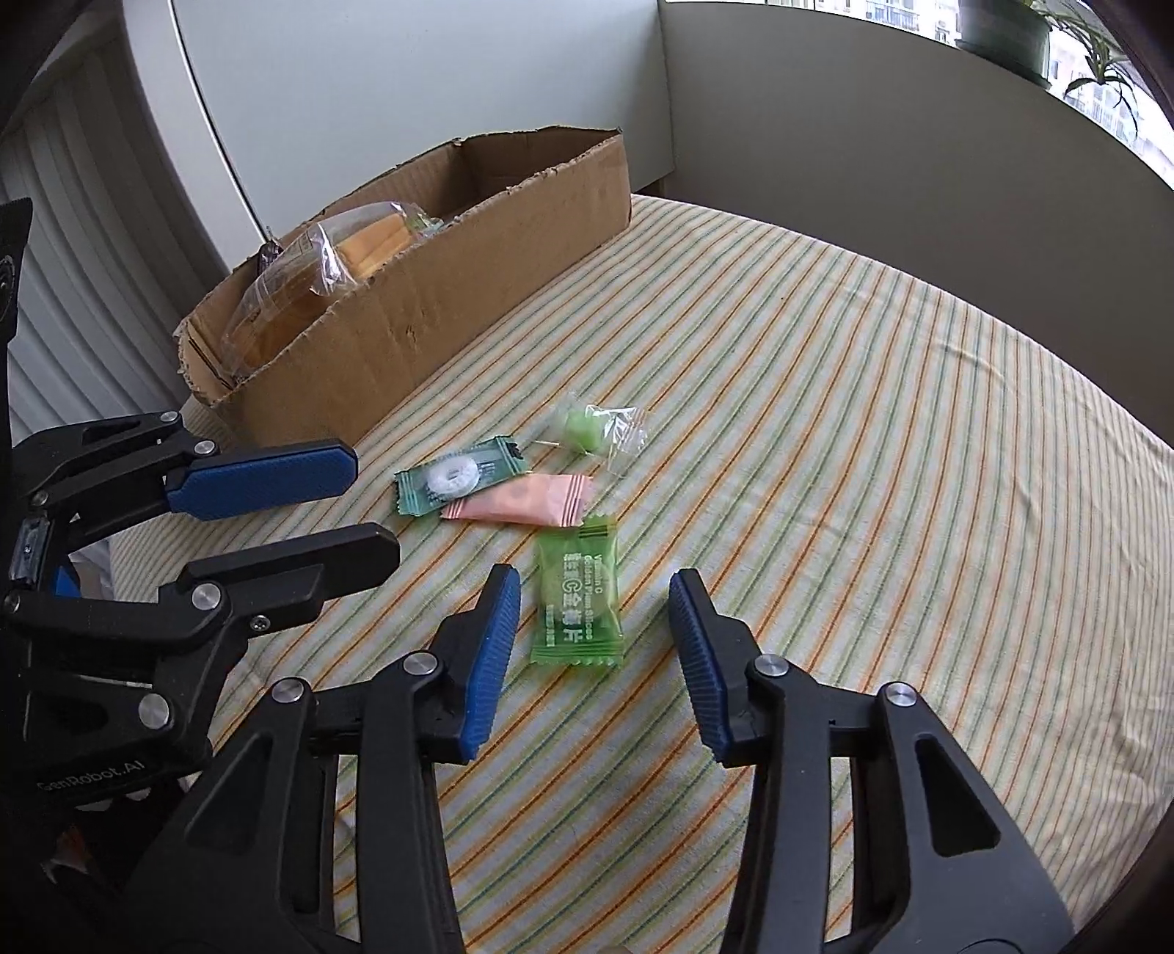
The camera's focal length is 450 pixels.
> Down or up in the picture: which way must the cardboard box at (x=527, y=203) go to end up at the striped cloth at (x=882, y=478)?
down
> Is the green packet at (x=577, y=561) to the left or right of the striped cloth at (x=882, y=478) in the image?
left
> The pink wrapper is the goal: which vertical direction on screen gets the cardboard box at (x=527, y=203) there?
down
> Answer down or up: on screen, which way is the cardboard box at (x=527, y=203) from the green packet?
up
